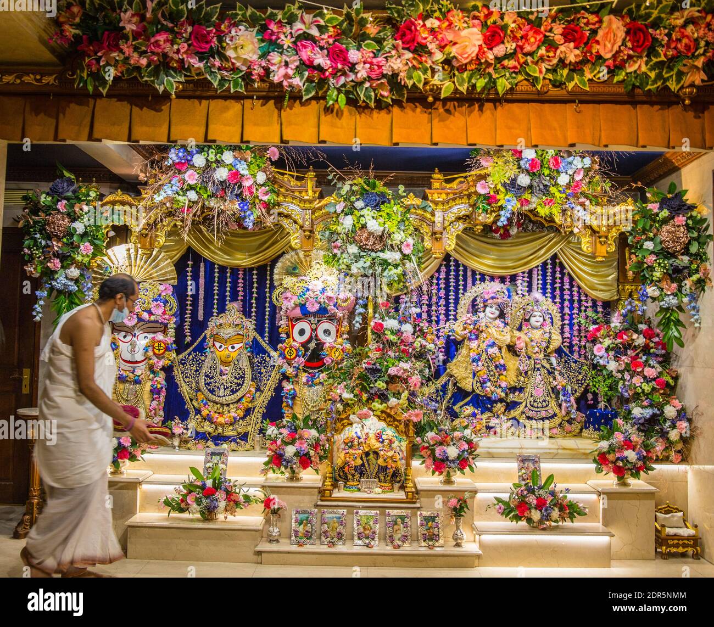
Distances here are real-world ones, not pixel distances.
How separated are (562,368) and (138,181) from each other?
5.19 m

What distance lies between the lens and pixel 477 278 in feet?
22.6

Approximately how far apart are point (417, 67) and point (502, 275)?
3008mm

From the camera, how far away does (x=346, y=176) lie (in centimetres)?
671

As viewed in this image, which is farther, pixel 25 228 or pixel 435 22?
pixel 25 228

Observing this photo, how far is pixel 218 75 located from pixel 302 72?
0.58m

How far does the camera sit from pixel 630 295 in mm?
6730

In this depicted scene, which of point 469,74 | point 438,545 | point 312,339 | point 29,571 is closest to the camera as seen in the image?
point 29,571

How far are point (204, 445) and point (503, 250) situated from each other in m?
3.77

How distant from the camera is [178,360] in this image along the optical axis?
6.70 metres

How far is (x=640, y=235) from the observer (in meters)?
6.07

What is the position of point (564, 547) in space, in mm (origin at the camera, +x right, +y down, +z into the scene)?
(1766, 1986, 5363)

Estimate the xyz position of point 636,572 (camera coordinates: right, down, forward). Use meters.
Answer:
(2.35, 2.18, 5.31)

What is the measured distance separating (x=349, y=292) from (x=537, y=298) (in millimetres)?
2119

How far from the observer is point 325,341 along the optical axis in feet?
21.4

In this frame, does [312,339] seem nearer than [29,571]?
No

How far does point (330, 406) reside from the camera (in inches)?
234

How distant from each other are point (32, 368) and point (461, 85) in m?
5.52

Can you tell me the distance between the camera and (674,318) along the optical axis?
235 inches

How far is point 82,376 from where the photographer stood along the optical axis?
3.62 metres

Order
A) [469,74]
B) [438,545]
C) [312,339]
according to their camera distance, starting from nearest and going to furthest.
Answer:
[469,74]
[438,545]
[312,339]

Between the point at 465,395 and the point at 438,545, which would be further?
the point at 465,395

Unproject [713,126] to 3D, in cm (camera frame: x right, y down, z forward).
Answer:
(256, -135, 454)
